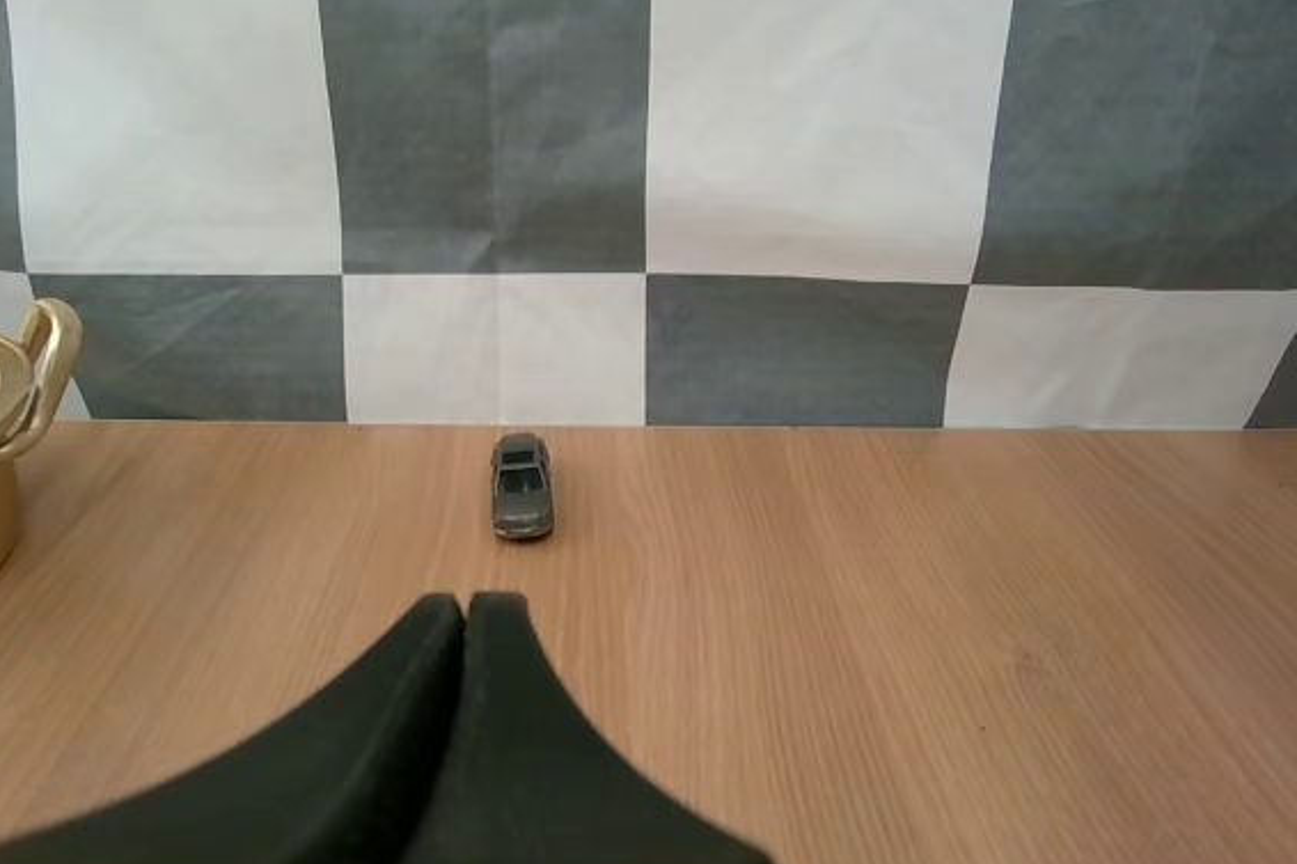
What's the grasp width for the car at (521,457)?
I'd put it at 2.5 centimetres.
